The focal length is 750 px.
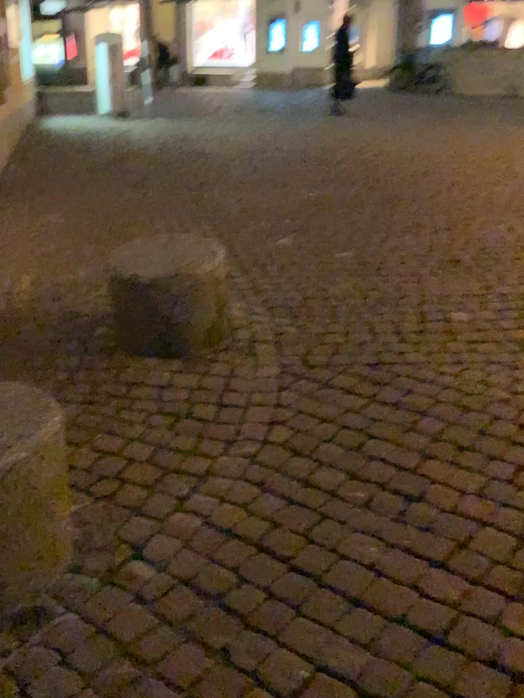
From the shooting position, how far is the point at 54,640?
1.72 m

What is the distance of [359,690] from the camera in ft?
5.09

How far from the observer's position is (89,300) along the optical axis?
11.7ft

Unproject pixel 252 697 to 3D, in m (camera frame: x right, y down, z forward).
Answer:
(-0.02, 0.71, 1.55)

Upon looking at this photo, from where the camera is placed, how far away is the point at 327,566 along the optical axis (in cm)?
190

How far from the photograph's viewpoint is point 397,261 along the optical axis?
419cm

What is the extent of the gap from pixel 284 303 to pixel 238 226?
1.44 meters

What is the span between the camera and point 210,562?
1946 mm

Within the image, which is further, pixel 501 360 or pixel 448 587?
pixel 501 360

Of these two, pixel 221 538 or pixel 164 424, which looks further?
pixel 164 424

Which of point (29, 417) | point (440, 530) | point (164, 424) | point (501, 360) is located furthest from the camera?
point (501, 360)

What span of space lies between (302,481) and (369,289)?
1.71 metres

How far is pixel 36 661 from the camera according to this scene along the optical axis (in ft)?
5.44

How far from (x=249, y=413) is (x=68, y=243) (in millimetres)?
2243

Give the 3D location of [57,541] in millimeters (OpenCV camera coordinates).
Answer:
(-506, 476, 1871)

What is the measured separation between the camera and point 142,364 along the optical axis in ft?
9.72

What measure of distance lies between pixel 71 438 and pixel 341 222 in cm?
293

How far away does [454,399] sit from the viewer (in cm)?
267

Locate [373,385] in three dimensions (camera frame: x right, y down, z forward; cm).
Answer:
(41, 13, 280)

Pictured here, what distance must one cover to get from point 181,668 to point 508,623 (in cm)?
72

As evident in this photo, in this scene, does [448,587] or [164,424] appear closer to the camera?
[448,587]

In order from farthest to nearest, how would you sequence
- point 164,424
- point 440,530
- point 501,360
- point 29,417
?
point 501,360
point 164,424
point 440,530
point 29,417

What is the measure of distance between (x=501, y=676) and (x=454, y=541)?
436mm
